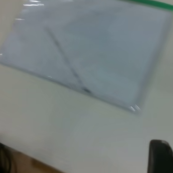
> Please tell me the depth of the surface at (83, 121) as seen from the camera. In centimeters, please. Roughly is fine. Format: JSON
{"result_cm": 49}
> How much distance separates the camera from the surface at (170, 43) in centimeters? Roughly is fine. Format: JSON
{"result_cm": 51}
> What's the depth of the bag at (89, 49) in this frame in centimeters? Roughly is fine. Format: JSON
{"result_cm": 54}
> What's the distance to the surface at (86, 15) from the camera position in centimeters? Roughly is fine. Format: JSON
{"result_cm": 57}
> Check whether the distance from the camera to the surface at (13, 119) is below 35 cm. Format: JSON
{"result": false}
